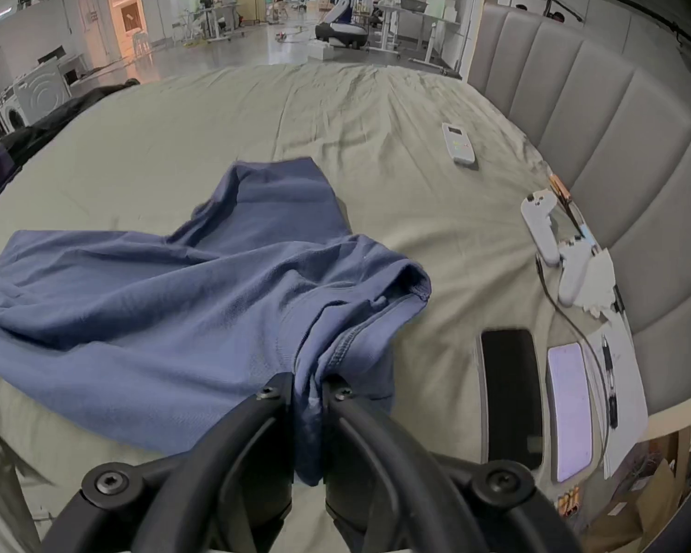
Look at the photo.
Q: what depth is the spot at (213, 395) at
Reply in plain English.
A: In camera coordinates, the spot at (213, 395) has a depth of 165 millimeters.
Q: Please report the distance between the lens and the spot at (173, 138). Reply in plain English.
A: The estimated depth of the spot at (173, 138) from the camera is 386 millimeters.
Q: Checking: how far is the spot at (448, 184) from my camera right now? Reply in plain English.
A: In camera coordinates, the spot at (448, 184) has a depth of 375 millimeters.
